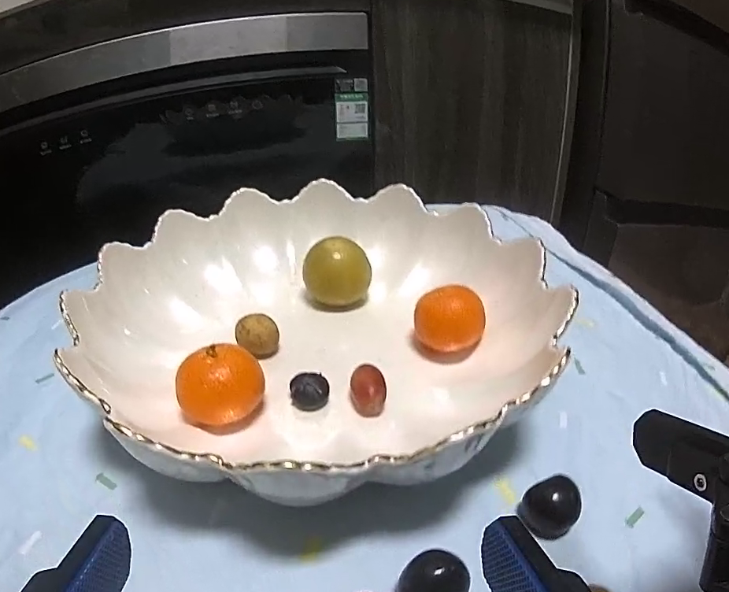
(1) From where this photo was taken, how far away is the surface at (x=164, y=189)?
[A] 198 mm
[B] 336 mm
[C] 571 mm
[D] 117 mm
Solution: [C]
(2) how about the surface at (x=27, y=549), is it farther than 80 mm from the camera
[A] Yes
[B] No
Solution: [A]
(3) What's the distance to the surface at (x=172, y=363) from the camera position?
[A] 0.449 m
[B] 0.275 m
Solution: [B]
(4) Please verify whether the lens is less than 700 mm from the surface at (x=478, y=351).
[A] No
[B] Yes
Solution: [B]
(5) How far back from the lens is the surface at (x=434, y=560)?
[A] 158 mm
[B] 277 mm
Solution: [A]
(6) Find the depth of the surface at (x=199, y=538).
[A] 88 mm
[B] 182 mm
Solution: [B]
